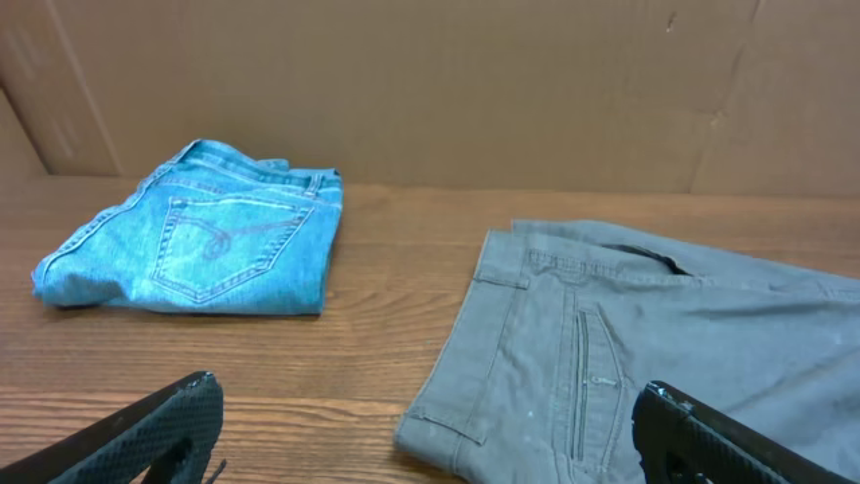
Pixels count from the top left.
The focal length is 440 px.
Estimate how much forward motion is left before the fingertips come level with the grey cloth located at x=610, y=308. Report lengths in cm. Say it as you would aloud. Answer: twenty-six centimetres
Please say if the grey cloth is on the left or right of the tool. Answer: right
